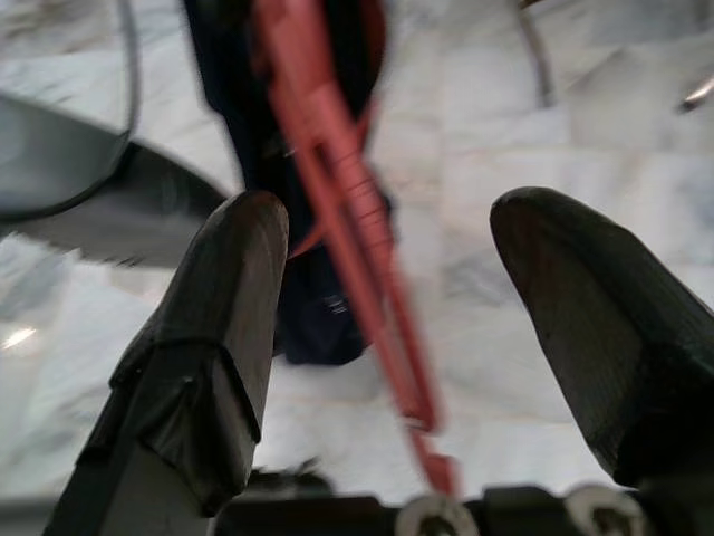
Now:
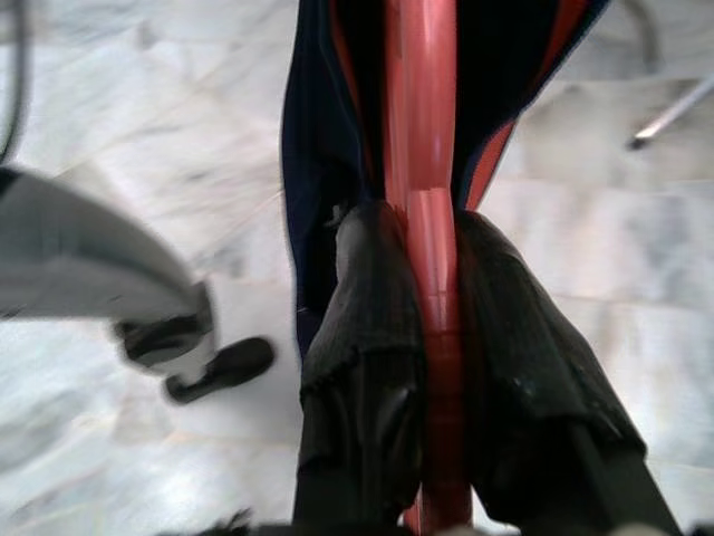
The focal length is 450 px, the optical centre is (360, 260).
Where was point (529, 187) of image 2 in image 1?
[574, 154]
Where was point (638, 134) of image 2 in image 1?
[688, 97]
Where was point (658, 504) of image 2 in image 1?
on the gripper
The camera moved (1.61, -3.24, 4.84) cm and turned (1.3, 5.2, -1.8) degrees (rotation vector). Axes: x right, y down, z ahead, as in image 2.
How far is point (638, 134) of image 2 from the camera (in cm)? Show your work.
Match in image 1: (688, 97)
Lens distortion: small
Corrected for the turn = (688, 97) rotated by (-1.3, -5.2, 1.8) degrees = (631, 127)
Disparity in x = 631 - 638 = -7 px, too small to triangulate
Depth ~ 93.5 cm
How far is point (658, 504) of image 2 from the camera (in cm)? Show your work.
Match in image 1: it moves with the camera, so can't triangulate
Depth ~ 7.3 cm
